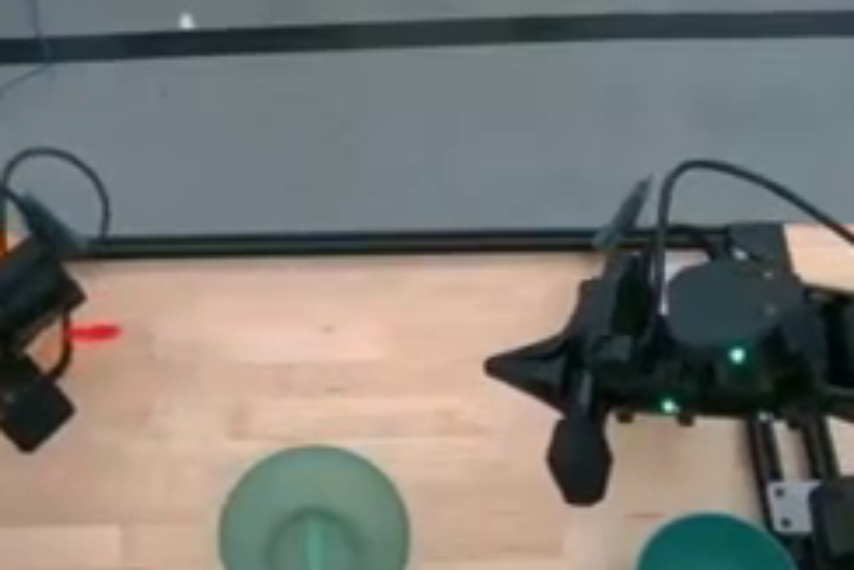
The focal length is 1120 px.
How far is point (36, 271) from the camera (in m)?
0.854
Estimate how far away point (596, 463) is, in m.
0.722
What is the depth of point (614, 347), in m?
0.687
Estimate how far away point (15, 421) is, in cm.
96.0
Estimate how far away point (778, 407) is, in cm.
69.8
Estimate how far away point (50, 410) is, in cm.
96.3
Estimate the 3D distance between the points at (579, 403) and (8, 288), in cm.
43.1
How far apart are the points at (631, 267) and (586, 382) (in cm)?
9.1
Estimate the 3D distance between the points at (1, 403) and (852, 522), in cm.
72.5
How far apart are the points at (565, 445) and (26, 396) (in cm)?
47.9
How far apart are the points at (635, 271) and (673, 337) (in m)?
0.072
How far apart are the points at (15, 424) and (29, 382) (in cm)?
4.0
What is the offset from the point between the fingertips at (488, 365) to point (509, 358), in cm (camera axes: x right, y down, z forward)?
1.3, -0.4, -1.5
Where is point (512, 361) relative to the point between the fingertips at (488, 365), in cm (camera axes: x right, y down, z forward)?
1.5, -0.2, -1.9
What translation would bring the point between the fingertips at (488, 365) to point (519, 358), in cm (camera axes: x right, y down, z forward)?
2.0, -0.4, -1.8
